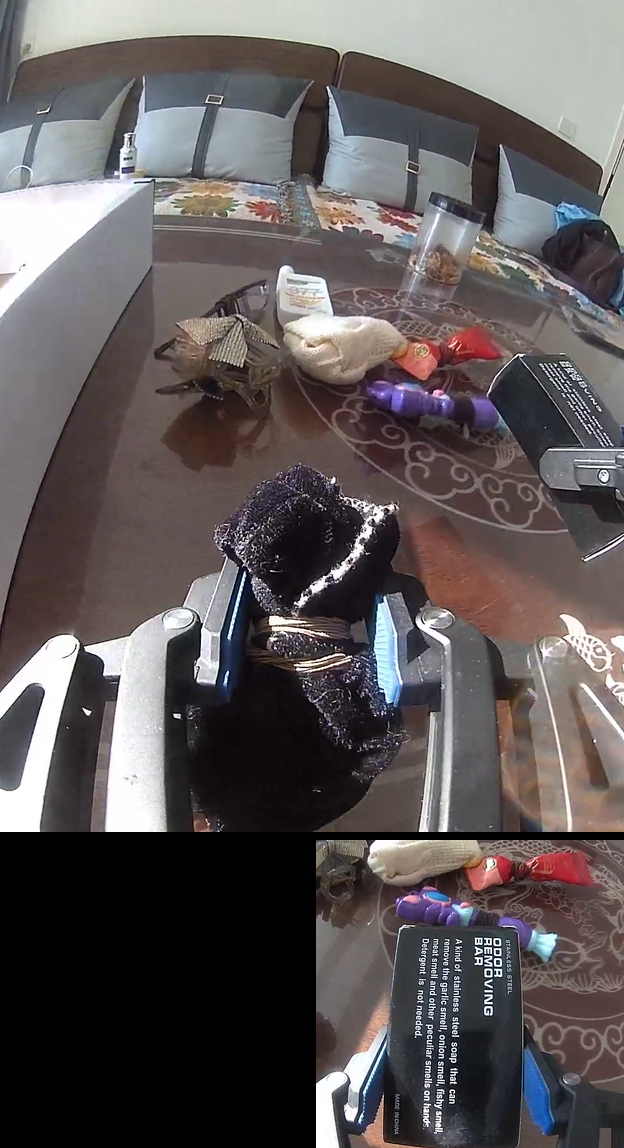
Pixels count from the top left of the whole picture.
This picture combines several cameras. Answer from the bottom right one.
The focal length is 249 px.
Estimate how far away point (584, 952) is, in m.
0.20
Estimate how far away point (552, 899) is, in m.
0.22
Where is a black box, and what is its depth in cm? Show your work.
Position in the image: (456, 1036)
Endpoints: (387, 1034), (521, 1040)
Apparent size = sqrt((521 - 387)^2 + (1040 - 1034)^2) = 134 px
True size: about 5.4 cm
Distance = focal length * true size / apparent size = 249 * 5.4 / 134 = 10.0 cm
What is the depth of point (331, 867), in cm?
19.6
